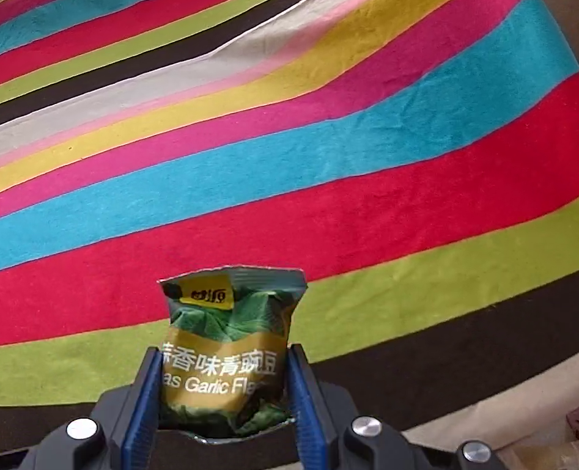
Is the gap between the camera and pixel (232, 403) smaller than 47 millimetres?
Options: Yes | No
No

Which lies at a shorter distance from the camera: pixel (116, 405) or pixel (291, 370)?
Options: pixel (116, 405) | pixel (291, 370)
pixel (116, 405)

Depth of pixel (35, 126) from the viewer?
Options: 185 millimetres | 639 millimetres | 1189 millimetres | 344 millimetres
344 millimetres

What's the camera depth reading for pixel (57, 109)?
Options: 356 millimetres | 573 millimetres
356 millimetres

